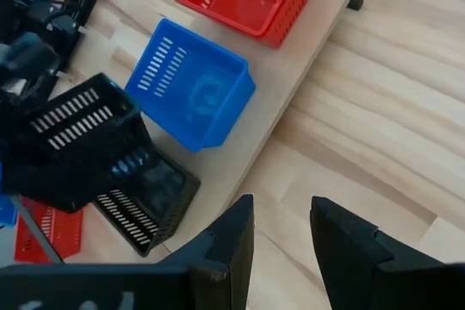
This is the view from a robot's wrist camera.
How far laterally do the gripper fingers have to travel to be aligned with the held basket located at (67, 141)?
8.2 inches left.
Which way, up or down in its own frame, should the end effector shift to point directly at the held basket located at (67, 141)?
Down.
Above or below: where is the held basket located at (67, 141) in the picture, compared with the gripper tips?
Above.
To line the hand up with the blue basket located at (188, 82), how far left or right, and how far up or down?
4.4 inches left; 0.7 inches up.
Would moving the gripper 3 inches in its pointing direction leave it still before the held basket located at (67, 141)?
Yes.
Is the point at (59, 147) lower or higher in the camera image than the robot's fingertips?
Higher.
